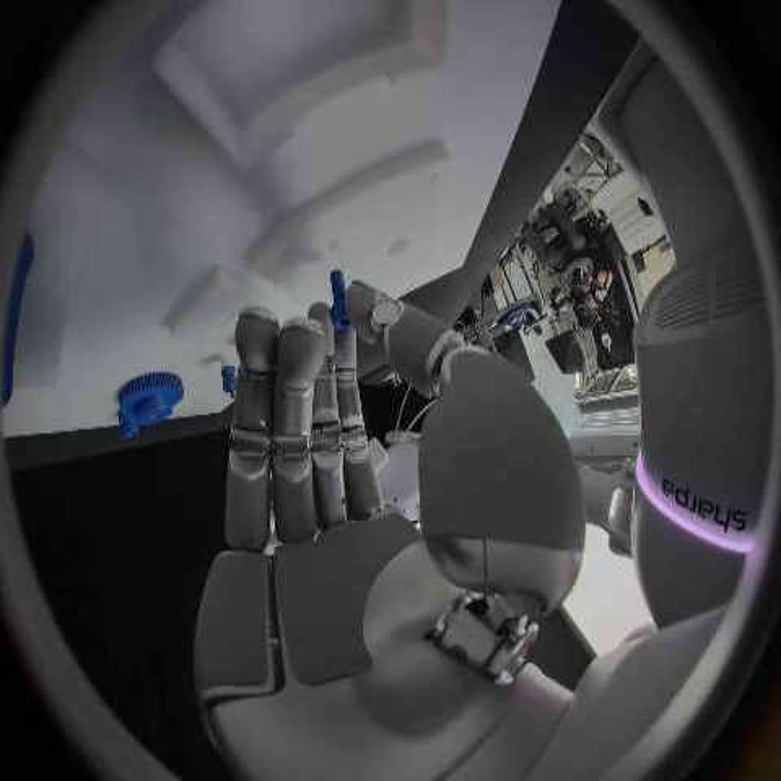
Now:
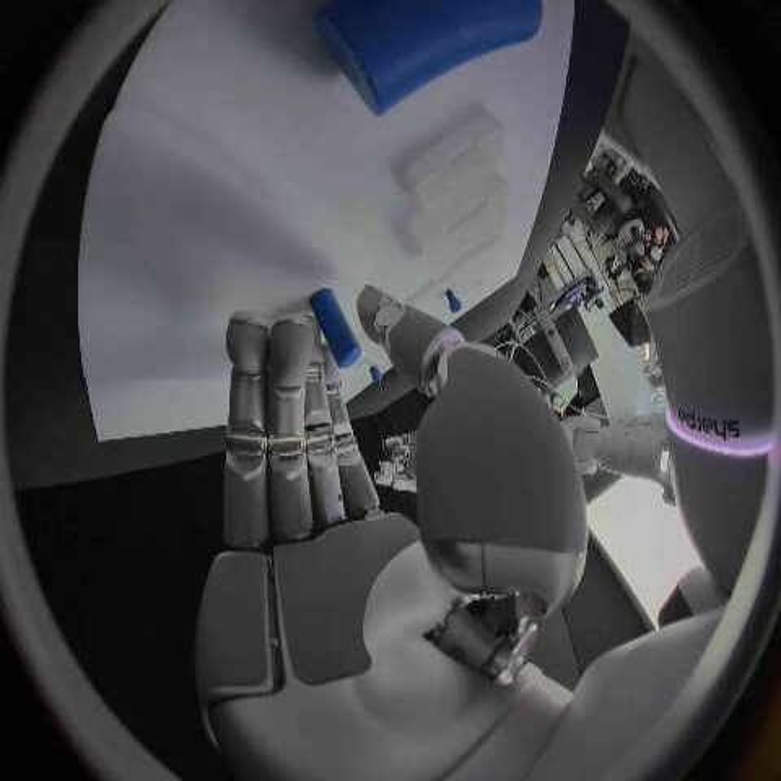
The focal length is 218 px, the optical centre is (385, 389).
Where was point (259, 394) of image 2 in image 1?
moved
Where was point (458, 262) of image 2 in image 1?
[346, 183]
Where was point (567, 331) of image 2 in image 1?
[506, 350]
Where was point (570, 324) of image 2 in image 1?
[509, 344]
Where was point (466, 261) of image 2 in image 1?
[366, 186]
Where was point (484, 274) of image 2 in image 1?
[410, 238]
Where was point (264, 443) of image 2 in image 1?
moved
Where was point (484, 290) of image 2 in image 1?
[412, 273]
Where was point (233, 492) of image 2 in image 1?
on the gripper
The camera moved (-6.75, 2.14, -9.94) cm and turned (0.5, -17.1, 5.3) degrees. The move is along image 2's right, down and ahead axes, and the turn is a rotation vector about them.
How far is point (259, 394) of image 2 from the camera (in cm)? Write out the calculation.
Same point in image 1: it moved, so can't triangulate
Depth by eye ~ 7.9 cm
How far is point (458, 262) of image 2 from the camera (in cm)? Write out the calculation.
Same point in image 1: (346, 183)
Lens distortion: too large to triangulate
Depth by eye ~ 18.4 cm
